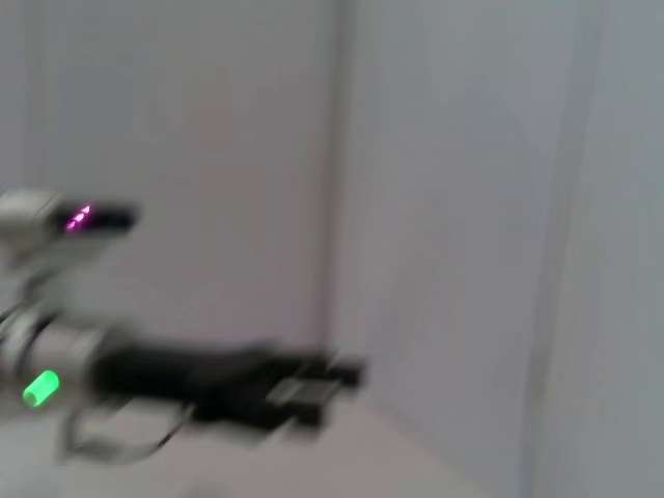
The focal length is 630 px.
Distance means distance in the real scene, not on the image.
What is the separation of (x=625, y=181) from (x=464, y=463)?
1.167ft

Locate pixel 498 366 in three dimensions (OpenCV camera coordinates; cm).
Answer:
(16.1, 11.7, 63.7)

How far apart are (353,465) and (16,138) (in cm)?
50.7

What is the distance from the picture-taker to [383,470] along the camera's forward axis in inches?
27.27

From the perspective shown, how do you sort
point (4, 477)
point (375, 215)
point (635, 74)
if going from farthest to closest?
point (375, 215)
point (4, 477)
point (635, 74)

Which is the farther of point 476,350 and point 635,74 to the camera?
point 476,350

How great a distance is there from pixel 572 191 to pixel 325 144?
0.389 meters

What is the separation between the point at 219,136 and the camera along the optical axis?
0.780 m

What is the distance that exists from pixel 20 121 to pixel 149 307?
10.03 inches

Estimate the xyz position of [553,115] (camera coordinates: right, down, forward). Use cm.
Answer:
(19.2, -12.1, 56.6)

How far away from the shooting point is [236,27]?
2.527 feet

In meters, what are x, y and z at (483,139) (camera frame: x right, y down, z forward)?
(0.148, -0.114, 0.643)

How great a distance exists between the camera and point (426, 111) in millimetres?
720

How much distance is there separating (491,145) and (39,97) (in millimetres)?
482

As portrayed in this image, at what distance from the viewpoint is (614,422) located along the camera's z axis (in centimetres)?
52.1

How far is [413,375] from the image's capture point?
76.4cm

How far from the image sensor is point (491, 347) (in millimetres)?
646

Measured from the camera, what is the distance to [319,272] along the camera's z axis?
88.7 cm

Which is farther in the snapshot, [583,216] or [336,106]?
[336,106]

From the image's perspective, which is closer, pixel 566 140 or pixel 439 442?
pixel 566 140

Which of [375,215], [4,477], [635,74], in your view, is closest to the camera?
[635,74]

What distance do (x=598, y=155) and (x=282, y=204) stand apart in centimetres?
42.2

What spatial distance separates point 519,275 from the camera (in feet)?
1.986
